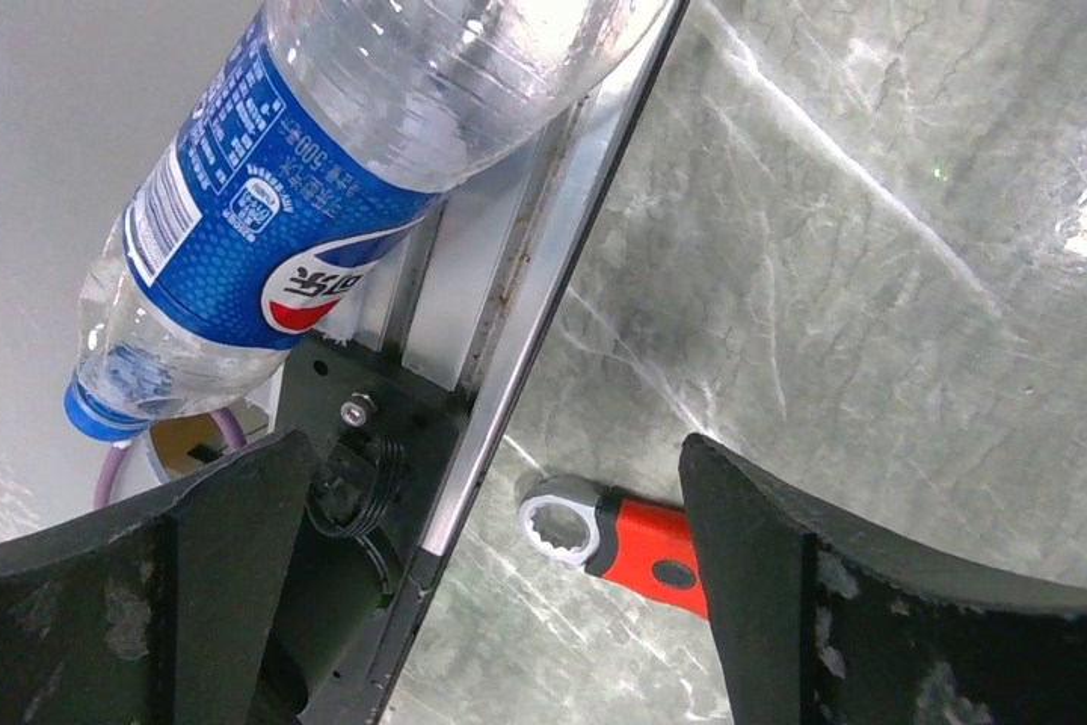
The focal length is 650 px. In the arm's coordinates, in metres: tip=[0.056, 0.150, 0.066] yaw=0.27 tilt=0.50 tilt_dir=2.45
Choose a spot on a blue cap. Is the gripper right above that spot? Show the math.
Blue cap: at (109, 426)
Where the gripper would land: (562, 333)
Gap right in the image ≈ -0.150 m
Gap up in the image ≈ -0.039 m
Image right, in the arm's axes = (cos(yaw), sin(yaw)) = (cos(0.27), sin(0.27)) = (0.964, 0.267)
Image up, in the arm's axes = (-sin(yaw), cos(yaw)) = (-0.267, 0.964)
Move = gap right * image right + gap up * image up = -0.150 * (0.964, 0.267) + (-0.039) * (-0.267, 0.964) = (-0.134, -0.078) m
Goal = tip + move = (0.056, 0.150) + (-0.134, -0.078) = (-0.078, 0.072) m
Distance to move = sqrt((-0.134)^2 + (-0.078)^2) = 0.155 m
Lined up (within 0.02 m)? 0.155 >= 0.02, so no
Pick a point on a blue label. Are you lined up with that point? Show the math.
Blue label: at (264, 219)
Where the gripper would land: (562, 333)
Gap right in the image ≈ -0.052 m
Gap up in the image ≈ 0.048 m
Image right, in the arm's axes = (cos(yaw), sin(yaw)) = (cos(0.27), sin(0.27)) = (0.964, 0.267)
Image up, in the arm's axes = (-sin(yaw), cos(yaw)) = (-0.267, 0.964)
Move = gap right * image right + gap up * image up = -0.052 * (0.964, 0.267) + 0.048 * (-0.267, 0.964) = (-0.063, 0.032) m
Goal = tip + move = (0.056, 0.150) + (-0.063, 0.032) = (-0.007, 0.182) m
Distance to move = sqrt((-0.063)^2 + 0.032^2) = 0.071 m
Lined up (within 0.02 m)? 0.071 >= 0.02, so no
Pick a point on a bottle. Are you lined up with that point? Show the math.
Bottle: at (372, 97)
Where the gripper would land: (562, 333)
Gap right in the image ≈ -0.023 m
Gap up in the image ≈ 0.073 m
Image right, in the arm's axes = (cos(yaw), sin(yaw)) = (cos(0.27), sin(0.27)) = (0.964, 0.267)
Image up, in the arm's axes = (-sin(yaw), cos(yaw)) = (-0.267, 0.964)
Move = gap right * image right + gap up * image up = -0.023 * (0.964, 0.267) + 0.073 * (-0.267, 0.964) = (-0.042, 0.064) m
Goal = tip + move = (0.056, 0.150) + (-0.042, 0.064) = (0.014, 0.214) m
Distance to move = sqrt((-0.042)^2 + 0.064^2) = 0.077 m
Lined up (within 0.02 m)? 0.077 >= 0.02, so no
